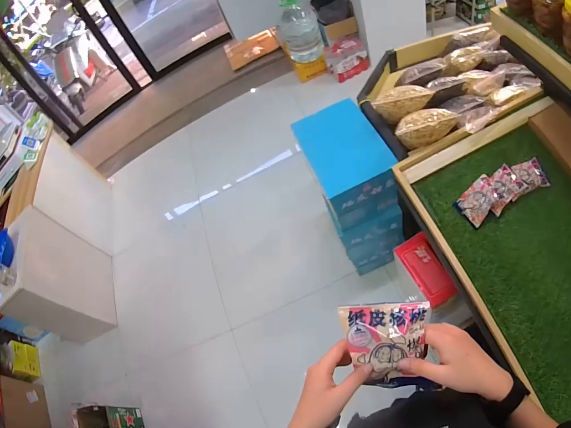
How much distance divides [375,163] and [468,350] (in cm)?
73.1

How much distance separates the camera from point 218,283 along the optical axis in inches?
66.24

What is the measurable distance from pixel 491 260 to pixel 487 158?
12.15 inches

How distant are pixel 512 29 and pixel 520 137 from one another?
40.9 centimetres

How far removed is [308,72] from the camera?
7.014ft

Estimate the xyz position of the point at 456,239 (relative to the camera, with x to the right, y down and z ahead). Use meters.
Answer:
(0.445, 0.065, 0.805)

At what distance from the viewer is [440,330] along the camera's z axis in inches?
13.66

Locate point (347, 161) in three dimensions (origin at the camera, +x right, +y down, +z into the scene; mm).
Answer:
(182, -158, 999)

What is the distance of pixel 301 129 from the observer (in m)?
1.130

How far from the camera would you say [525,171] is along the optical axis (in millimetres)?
736

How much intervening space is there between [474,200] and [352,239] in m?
0.476

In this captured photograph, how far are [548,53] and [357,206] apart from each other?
70.5cm

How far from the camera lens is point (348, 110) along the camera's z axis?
1106mm

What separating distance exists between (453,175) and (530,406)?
725mm

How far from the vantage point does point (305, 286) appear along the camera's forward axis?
1.539 m

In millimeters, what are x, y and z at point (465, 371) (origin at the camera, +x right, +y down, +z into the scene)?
(189, 174, 304)

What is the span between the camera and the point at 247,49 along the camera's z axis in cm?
284.7

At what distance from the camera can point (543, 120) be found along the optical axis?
2.537ft
